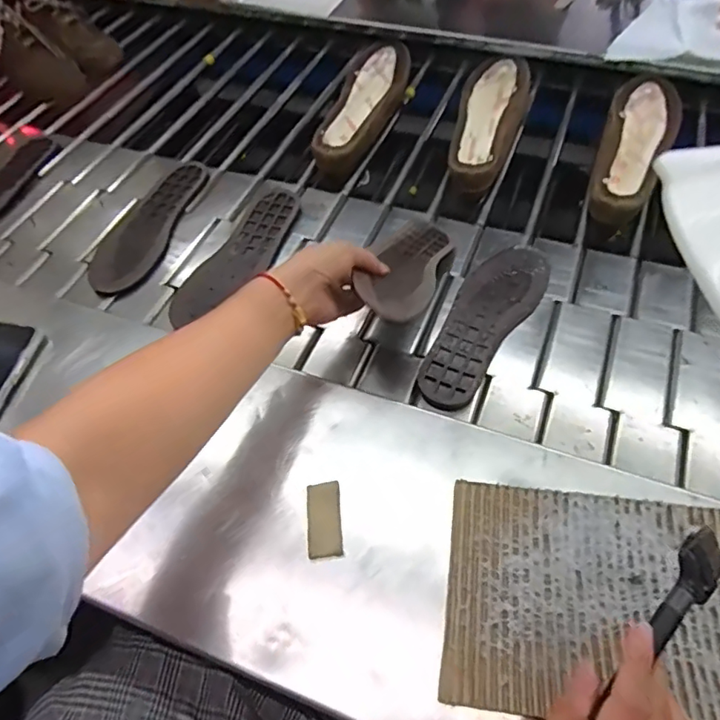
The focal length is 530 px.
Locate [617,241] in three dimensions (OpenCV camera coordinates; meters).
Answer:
(0.346, -0.159, 0.707)

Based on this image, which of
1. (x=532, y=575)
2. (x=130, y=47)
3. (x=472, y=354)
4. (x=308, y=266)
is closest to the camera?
(x=532, y=575)

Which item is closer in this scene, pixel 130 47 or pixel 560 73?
pixel 560 73

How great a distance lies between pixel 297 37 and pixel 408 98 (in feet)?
1.014

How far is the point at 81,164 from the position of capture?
2.711 feet

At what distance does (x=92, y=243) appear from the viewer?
0.721 meters

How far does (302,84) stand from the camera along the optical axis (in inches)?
37.29

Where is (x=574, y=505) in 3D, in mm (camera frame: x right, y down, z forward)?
(173, 117, 422)

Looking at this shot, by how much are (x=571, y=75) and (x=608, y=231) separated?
0.395m

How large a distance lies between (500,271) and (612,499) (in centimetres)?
30.8

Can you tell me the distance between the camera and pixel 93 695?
1.469 feet

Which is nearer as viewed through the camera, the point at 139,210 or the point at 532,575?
the point at 532,575

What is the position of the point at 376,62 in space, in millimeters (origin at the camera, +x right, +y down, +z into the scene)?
(26, -460, 828)

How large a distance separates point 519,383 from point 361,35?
30.98 inches

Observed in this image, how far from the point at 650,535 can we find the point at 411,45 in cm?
93.2

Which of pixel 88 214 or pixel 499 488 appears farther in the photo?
pixel 88 214

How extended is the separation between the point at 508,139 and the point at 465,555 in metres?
0.570

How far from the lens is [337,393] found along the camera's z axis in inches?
20.10

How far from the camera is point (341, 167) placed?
2.467ft

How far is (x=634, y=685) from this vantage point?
29.1cm

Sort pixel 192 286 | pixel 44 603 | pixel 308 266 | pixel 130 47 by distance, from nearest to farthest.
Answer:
pixel 44 603, pixel 308 266, pixel 192 286, pixel 130 47

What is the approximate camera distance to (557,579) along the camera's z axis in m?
0.394

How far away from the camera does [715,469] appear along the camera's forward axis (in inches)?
18.77
